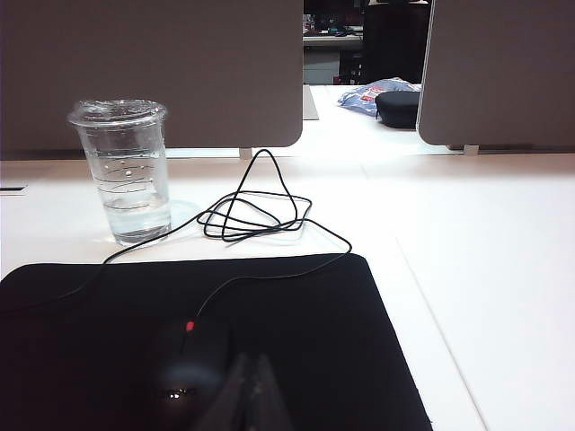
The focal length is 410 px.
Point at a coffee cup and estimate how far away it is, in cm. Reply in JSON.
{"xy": [122, 171], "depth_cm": 41.8}
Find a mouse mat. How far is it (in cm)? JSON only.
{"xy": [296, 310], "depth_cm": 35.5}
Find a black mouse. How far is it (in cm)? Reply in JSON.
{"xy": [184, 364], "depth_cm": 26.2}
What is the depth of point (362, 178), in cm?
64.5
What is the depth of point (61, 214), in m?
0.539
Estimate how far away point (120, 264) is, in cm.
42.2
